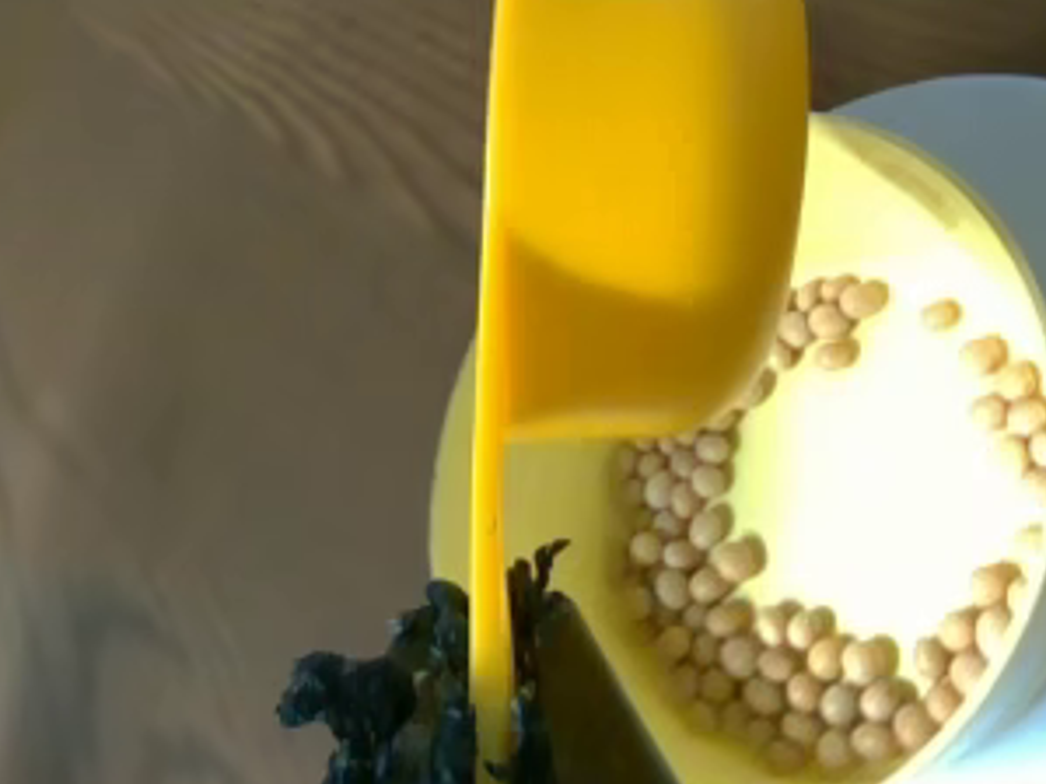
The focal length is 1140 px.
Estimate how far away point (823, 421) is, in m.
0.210
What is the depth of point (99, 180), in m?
0.654
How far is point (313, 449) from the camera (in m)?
0.406
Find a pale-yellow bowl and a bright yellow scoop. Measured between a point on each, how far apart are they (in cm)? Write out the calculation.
Pale-yellow bowl: pixel (876, 495), depth ≈ 19.7 cm
Bright yellow scoop: pixel (652, 57), depth ≈ 10.6 cm
Offset across the image ≈ 7.9 cm
Depth offset = 19.7 − 10.6 = 9.1 cm
Distance = √(offset across the image² + depth offset²) = √(7.9² + 9.1²) = 12.1 cm
